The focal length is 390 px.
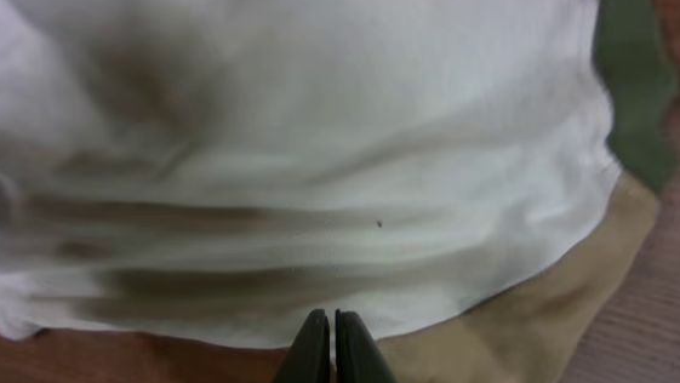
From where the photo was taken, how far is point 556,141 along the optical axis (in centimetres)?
13.0

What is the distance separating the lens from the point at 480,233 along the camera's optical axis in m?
0.142

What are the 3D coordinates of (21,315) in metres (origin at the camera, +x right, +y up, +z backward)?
(-0.174, -0.068, -0.214)

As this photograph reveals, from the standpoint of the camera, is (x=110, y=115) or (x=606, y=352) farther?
(x=110, y=115)

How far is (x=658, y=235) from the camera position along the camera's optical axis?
12.6 centimetres

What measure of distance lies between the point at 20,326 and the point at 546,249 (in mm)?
266

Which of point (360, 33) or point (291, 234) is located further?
point (291, 234)

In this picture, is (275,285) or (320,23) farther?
(275,285)

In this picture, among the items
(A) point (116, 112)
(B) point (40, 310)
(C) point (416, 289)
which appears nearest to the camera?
(C) point (416, 289)

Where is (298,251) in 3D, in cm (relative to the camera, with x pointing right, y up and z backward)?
(-1.7, -2.5, -16.2)

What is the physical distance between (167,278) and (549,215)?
0.162 meters

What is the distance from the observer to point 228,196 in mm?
167

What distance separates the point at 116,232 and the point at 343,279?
0.366ft

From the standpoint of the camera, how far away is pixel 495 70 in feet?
0.431

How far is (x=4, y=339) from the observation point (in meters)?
0.222

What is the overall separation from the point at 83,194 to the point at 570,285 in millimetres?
212

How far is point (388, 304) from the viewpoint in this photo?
15.6 cm

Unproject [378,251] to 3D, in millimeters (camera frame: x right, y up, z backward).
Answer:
(15, -23, -153)

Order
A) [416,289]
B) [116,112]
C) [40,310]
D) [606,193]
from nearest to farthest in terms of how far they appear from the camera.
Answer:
1. [606,193]
2. [416,289]
3. [116,112]
4. [40,310]

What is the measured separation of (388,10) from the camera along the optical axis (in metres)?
0.137

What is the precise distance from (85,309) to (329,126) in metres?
0.160

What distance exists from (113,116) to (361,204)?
0.120 m

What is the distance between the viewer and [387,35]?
0.456ft
